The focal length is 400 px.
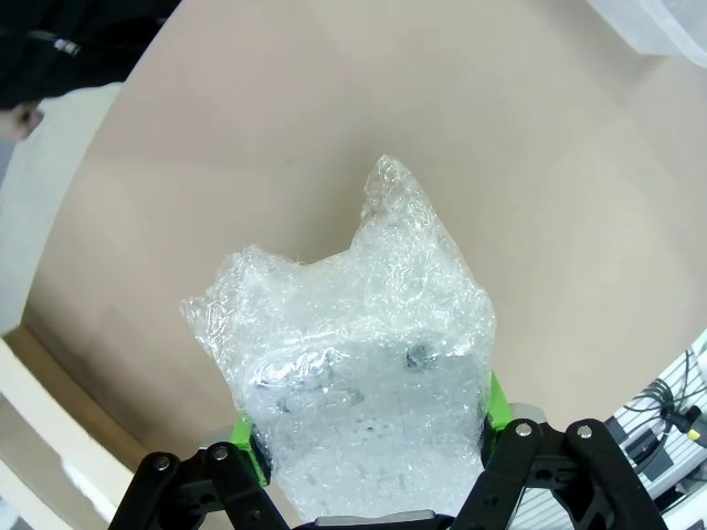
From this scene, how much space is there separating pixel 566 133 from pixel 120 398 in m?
0.577

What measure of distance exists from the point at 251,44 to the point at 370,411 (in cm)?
30.1

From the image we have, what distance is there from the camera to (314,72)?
29.0cm

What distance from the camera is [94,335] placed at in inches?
16.36

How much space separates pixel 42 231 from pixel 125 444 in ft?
5.068

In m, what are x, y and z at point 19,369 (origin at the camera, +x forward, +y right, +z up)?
(0.306, -0.352, -0.106)

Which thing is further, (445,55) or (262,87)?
(262,87)

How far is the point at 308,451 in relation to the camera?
113mm

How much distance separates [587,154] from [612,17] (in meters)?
0.127

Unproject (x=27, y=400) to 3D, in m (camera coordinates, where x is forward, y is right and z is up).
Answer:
(0.325, -0.367, -0.148)

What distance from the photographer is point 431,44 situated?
270mm

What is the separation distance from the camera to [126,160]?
336 millimetres

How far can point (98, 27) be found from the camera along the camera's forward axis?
354 millimetres

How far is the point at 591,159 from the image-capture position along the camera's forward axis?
0.280m

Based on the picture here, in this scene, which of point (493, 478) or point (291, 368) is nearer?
point (493, 478)

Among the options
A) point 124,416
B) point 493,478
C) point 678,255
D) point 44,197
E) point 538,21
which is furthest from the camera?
point 44,197

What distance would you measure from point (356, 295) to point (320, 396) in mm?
30

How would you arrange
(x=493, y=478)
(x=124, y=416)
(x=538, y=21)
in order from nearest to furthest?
(x=493, y=478)
(x=538, y=21)
(x=124, y=416)

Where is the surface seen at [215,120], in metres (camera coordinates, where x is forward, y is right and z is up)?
(0.313, -0.117, 0.127)

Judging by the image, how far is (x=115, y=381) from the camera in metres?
0.436

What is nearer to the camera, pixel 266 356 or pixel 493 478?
pixel 493 478

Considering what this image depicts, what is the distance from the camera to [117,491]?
34.8 cm

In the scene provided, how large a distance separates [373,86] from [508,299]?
0.211 metres
